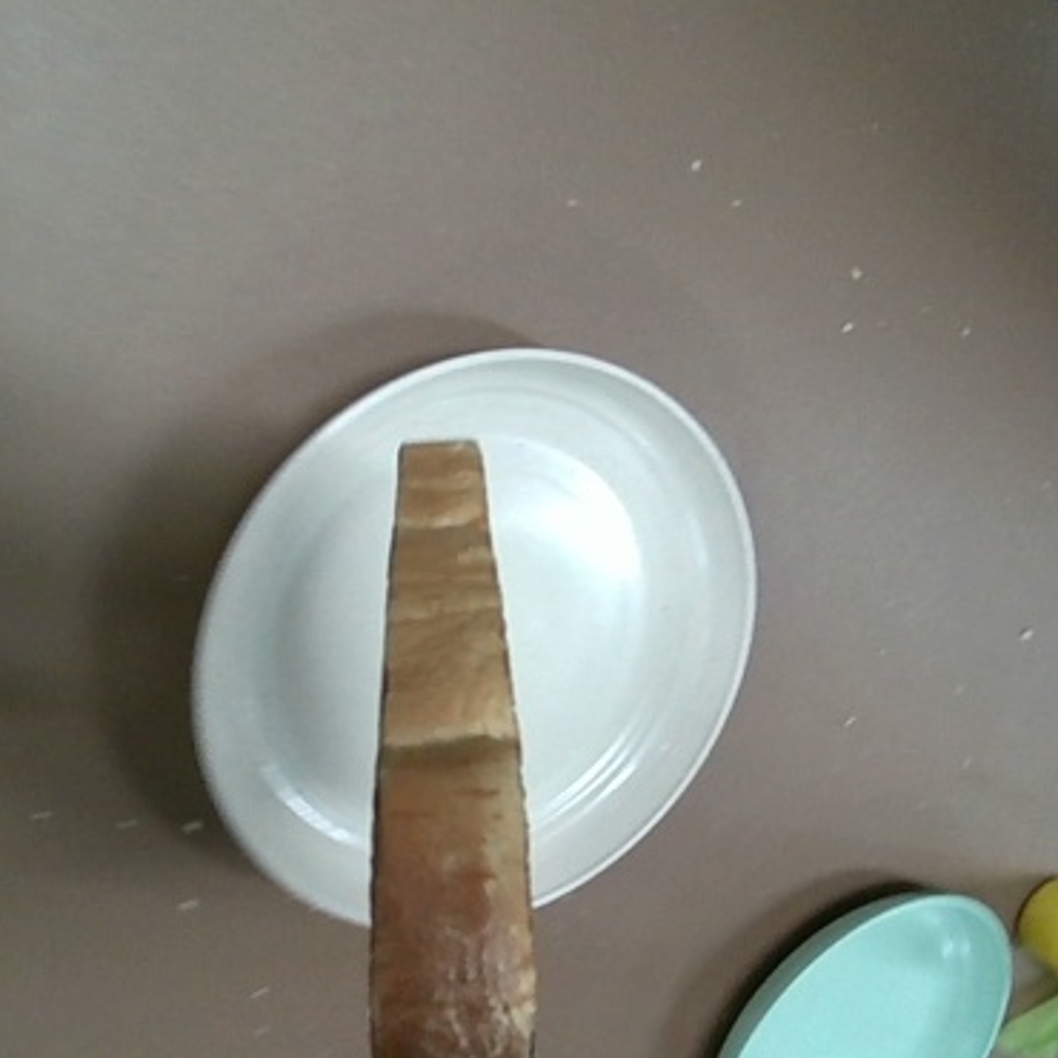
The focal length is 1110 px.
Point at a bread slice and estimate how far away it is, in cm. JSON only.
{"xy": [453, 913], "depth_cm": 11.9}
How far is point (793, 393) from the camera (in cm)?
40.3
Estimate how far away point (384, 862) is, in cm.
12.2
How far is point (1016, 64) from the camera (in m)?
0.394
